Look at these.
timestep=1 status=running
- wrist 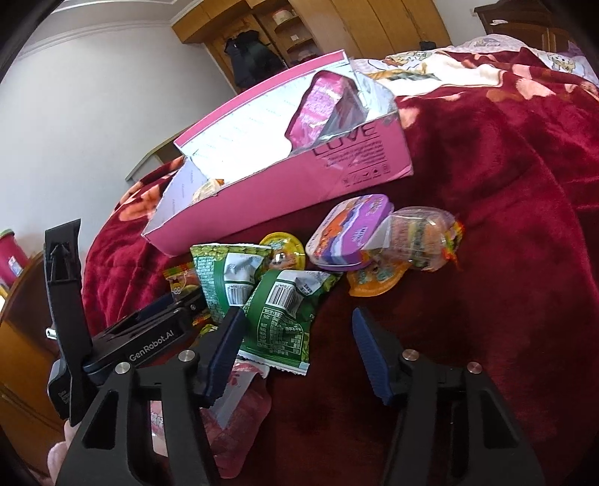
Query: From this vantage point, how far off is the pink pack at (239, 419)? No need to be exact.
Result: 9 cm
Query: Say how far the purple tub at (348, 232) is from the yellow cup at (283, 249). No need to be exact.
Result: 5 cm
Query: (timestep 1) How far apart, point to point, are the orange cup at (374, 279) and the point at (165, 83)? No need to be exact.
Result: 274 cm
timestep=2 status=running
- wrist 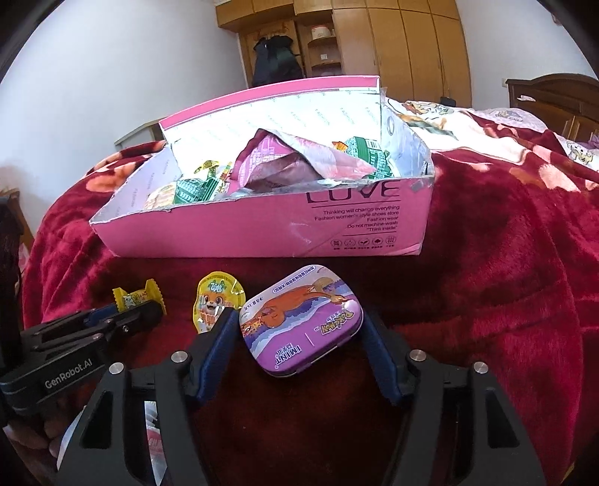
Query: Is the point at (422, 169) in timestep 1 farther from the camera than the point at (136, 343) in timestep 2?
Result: yes
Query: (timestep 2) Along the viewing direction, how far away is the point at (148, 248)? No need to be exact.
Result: 16 cm
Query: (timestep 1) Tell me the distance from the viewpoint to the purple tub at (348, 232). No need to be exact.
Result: 13 cm
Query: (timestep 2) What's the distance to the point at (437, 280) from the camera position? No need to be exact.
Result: 12 cm
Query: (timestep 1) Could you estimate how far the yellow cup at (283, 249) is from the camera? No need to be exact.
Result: 16 cm
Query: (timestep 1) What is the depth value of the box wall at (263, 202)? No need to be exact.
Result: 18 cm
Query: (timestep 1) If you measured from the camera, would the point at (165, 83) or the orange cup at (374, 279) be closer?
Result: the orange cup at (374, 279)
